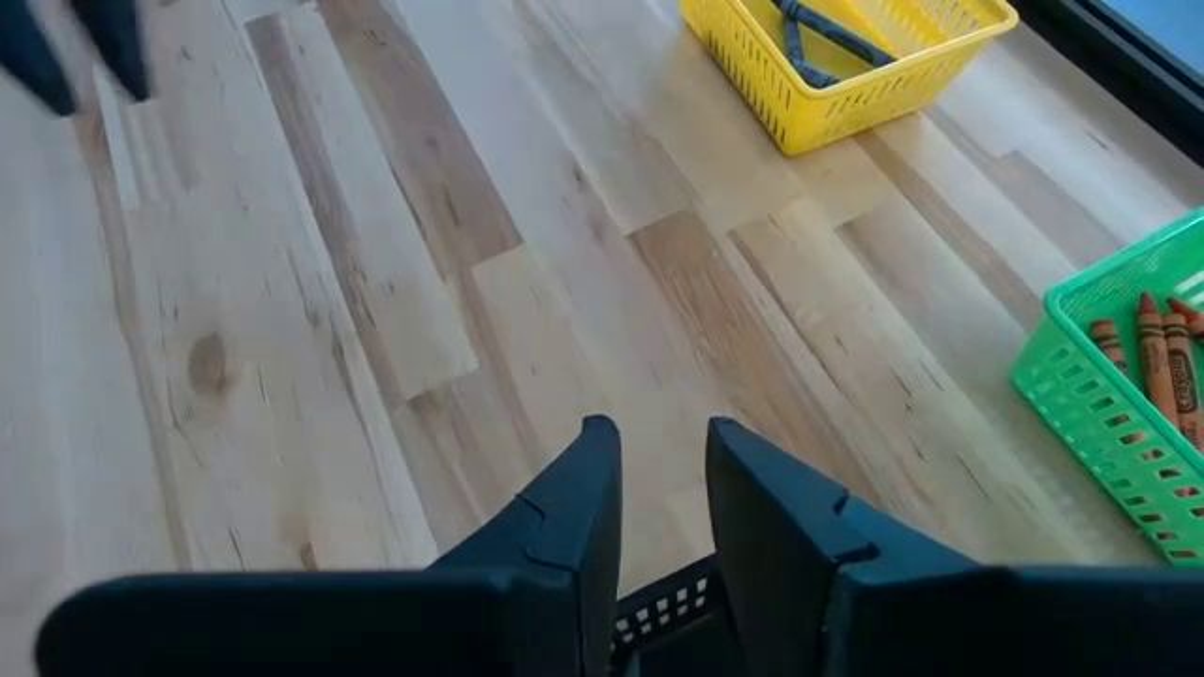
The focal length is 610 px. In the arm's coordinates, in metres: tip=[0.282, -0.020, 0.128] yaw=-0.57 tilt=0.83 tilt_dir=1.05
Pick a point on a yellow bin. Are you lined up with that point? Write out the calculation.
Yellow bin: at (930, 53)
Spot straight below the gripper: (662, 551)
Gap right in the picture ≈ 0.125 m
Gap up in the picture ≈ 0.200 m
Picture right, in the arm's axes = (cos(yaw), sin(yaw)) = (cos(-0.57), sin(-0.57)) = (0.842, -0.540)
Picture up, in the arm's axes = (-sin(yaw), cos(yaw)) = (0.540, 0.842)
Move = gap right · picture right + gap up · picture up = 0.125 · (0.842, -0.540) + 0.200 · (0.540, 0.842) = (0.213, 0.101) m
Target = tip + move = (0.282, -0.020) + (0.213, 0.101) = (0.495, 0.081) m
Length of the move = √(0.213² + 0.101²) = 0.236 m
Lined up (within 0.02 m)? 0.236 ≥ 0.02, so no
